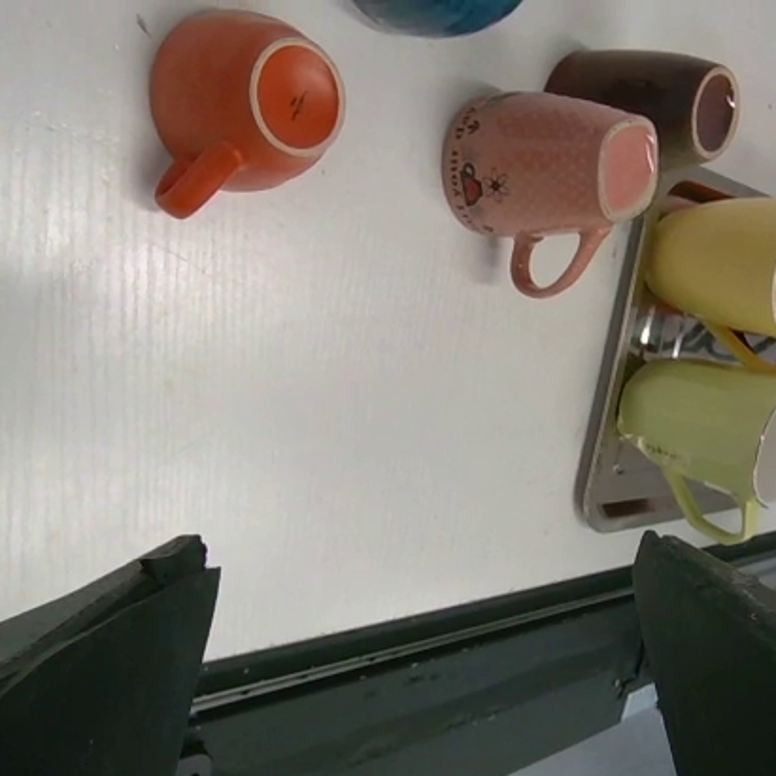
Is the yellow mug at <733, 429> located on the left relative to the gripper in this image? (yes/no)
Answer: No
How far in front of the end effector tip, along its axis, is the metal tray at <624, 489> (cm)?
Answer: 25.5
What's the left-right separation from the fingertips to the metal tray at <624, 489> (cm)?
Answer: right 14.3
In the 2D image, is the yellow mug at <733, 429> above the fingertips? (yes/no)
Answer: Yes
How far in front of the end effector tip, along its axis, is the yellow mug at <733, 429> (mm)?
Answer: 214
